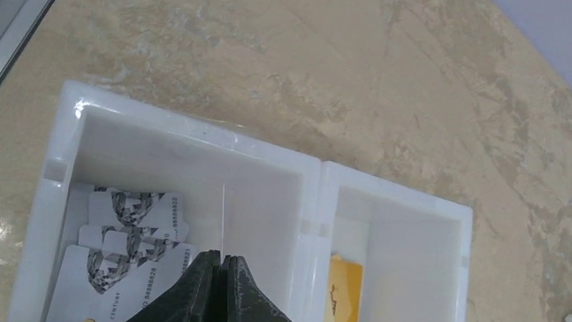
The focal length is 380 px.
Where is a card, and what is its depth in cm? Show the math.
Pixel: (120, 210)
Endpoints: (89, 212), (183, 217)
Span in pixels = sqrt((183 - 89)^2 + (217 - 212)^2) = 94 px
Physical span: about 5.4 cm
Depth = focal length * physical span / span in pixels = 380 * 5.4 / 94 = 21.8 cm
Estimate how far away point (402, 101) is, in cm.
33.7
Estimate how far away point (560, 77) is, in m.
0.466
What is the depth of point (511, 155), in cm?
40.7
